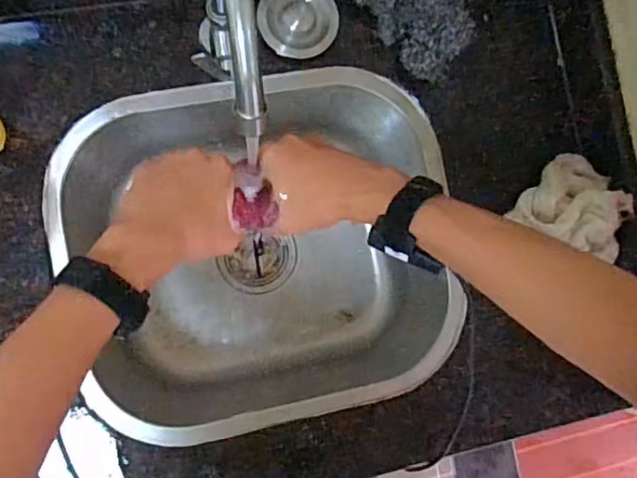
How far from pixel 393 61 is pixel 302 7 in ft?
0.371

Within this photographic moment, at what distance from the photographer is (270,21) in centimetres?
63.8

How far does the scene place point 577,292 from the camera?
395mm

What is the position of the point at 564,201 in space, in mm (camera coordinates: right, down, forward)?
(264, -40, 635)

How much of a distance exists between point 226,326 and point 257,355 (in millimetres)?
60

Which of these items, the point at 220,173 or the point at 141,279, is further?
the point at 220,173

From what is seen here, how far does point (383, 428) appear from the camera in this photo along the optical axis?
0.661 m

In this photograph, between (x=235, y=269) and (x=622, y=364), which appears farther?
(x=235, y=269)

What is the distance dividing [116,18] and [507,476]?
141.7cm

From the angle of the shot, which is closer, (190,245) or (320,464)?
(190,245)

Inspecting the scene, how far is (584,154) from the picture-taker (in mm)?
671

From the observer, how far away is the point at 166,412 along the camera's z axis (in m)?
0.811

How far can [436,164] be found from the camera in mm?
676

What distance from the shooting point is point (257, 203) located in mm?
500

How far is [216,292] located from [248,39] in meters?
0.518

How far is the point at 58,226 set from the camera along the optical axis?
60.6 cm

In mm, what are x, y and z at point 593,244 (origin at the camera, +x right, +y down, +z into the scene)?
(305, 6, 655)

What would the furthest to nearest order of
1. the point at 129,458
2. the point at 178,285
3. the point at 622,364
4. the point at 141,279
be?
the point at 178,285, the point at 129,458, the point at 141,279, the point at 622,364

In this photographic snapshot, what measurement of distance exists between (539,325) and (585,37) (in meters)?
0.384

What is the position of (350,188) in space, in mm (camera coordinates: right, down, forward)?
(27, -43, 505)

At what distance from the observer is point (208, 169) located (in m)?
0.473

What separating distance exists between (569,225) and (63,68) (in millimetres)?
554

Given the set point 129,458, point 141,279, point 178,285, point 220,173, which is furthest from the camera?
point 178,285
